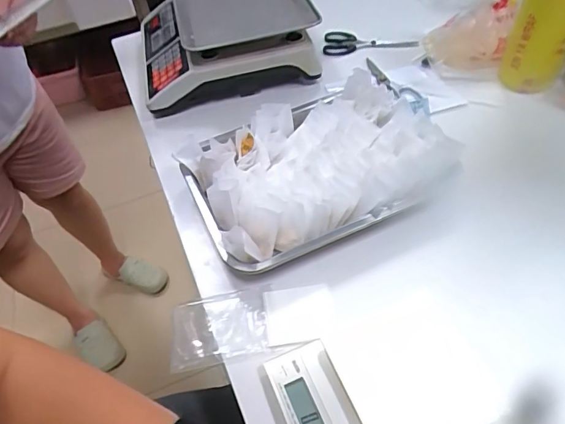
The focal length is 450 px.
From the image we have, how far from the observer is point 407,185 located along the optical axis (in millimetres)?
599

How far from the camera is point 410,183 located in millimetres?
601

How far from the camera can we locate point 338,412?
0.482 m

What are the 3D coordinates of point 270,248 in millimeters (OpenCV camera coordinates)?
(-16, 47, 586)

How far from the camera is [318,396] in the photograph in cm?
47.0

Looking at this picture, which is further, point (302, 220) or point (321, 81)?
point (321, 81)

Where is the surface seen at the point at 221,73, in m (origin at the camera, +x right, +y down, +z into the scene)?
(-0.106, -0.242, 0.784)

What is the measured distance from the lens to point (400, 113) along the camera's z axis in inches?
25.60

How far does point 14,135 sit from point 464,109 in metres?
0.898

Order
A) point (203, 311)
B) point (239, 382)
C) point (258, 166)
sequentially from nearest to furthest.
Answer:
point (239, 382), point (203, 311), point (258, 166)

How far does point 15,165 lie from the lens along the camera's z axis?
1.121 metres

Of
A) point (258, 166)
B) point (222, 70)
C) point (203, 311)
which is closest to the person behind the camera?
point (203, 311)

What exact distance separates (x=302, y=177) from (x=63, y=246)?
1.302 m

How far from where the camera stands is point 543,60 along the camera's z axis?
2.341ft

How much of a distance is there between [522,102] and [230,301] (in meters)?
0.574

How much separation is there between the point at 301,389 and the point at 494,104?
558 millimetres

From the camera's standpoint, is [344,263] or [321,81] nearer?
[344,263]

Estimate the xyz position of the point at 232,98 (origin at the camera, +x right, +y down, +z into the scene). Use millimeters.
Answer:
(-95, -215, 857)

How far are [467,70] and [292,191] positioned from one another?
1.449 feet

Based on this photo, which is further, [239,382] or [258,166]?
[258,166]

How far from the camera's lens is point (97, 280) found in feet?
5.471

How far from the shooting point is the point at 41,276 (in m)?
1.252

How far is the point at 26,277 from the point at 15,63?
606 millimetres
